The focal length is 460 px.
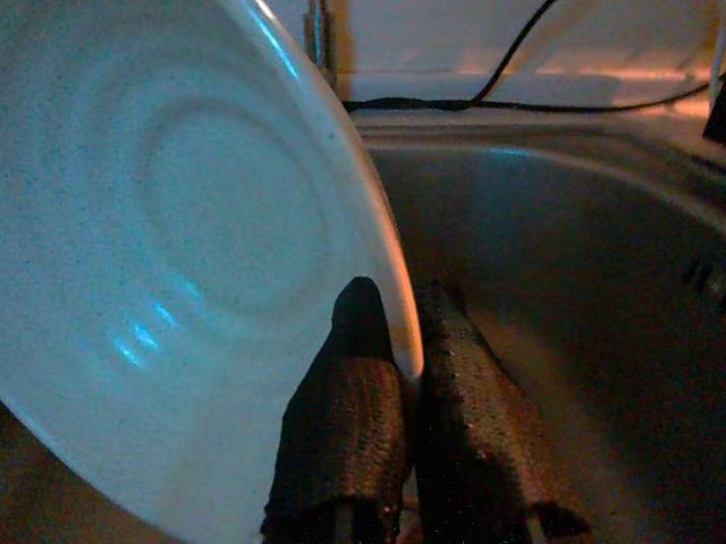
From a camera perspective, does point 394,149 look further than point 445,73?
No

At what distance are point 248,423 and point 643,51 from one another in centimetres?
49.6

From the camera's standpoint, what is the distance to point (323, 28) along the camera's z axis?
37.6 centimetres

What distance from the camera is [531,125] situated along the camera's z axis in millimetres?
415

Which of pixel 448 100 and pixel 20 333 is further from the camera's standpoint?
pixel 448 100

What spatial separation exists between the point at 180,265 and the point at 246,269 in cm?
3.0

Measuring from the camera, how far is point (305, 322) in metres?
0.136

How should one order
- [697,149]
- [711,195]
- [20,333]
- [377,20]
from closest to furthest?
[20,333]
[711,195]
[697,149]
[377,20]

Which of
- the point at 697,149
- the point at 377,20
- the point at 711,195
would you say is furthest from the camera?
the point at 377,20

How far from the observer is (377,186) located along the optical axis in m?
0.062

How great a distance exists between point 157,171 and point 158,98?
2.6 cm

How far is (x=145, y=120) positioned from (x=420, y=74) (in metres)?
0.373

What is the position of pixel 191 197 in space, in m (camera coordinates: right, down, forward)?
(-0.053, -0.020, 0.139)

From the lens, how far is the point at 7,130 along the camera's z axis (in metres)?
0.130

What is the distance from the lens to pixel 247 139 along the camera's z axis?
11.7 centimetres

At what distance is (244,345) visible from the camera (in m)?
0.155

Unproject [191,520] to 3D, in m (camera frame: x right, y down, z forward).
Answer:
(-0.055, 0.082, 0.144)

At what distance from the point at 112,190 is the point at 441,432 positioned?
134 mm

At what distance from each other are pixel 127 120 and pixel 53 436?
0.111m

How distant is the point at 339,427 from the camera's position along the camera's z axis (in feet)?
0.189

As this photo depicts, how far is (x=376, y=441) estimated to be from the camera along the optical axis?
57 millimetres

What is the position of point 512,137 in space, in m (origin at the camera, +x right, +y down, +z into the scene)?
(0.130, -0.110, 0.395)

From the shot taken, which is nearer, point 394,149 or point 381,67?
point 394,149
